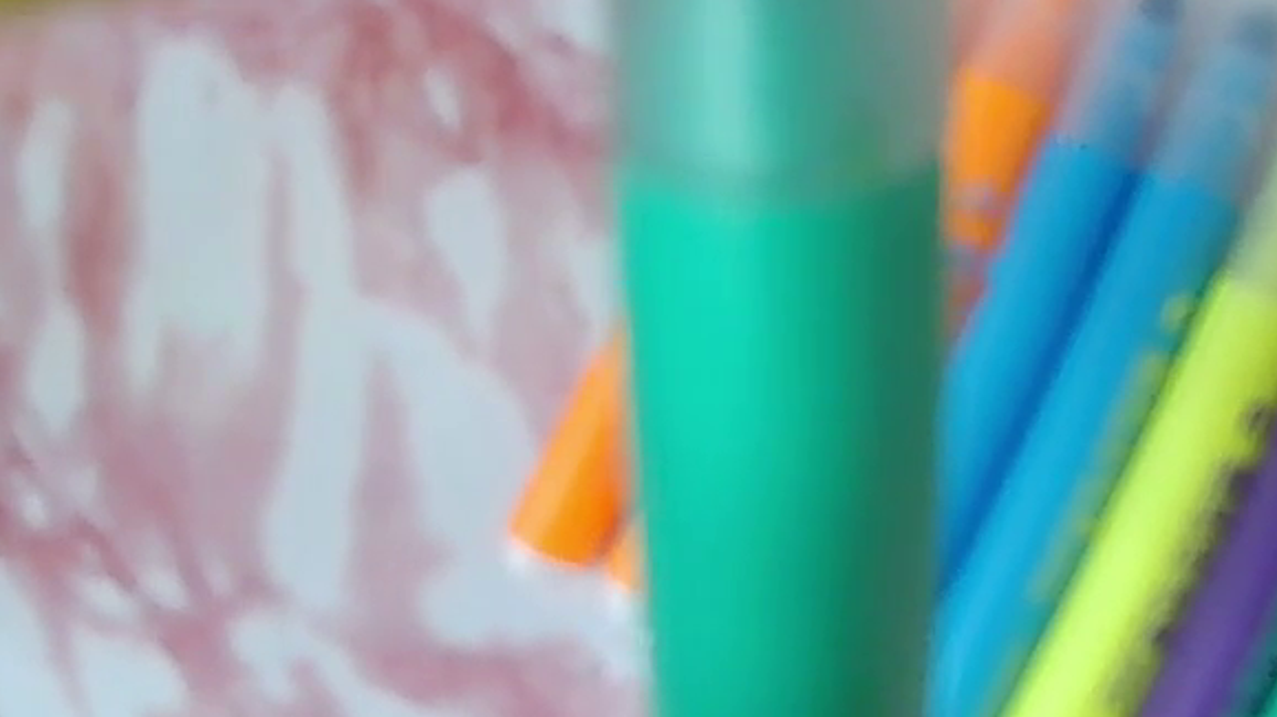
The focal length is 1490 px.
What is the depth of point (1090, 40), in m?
0.201
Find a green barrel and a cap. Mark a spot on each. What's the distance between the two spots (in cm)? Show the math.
Green barrel: pixel (786, 570), depth ≈ 7.4 cm
Cap: pixel (775, 14), depth ≈ 6.6 cm
Difference in the image plane ≈ 2.7 cm
Depth difference = 7.4 − 6.6 = 0.8 cm
Distance = √(difference in the image plane² + depth difference²) = √(2.7² + 0.8²) = 2.8 cm
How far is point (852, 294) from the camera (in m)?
0.070
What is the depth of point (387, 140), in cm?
28.0
